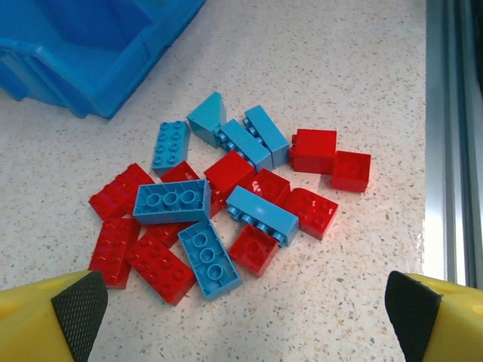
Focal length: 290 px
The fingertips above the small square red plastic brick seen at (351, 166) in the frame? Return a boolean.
false
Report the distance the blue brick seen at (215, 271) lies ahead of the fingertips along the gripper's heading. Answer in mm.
119 millimetres
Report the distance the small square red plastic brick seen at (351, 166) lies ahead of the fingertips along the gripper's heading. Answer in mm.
181 millimetres
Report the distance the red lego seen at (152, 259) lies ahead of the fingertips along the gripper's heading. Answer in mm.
131 millimetres
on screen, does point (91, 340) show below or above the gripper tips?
below
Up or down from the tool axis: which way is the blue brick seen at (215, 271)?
down
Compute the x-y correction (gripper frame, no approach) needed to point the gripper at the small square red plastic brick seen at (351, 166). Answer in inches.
right: 3.8 inches / down: 1.5 inches
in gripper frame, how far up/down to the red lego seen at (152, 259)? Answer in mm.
down: 108 millimetres
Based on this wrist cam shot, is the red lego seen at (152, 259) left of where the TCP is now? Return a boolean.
true
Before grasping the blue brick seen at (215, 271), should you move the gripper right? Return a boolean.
false
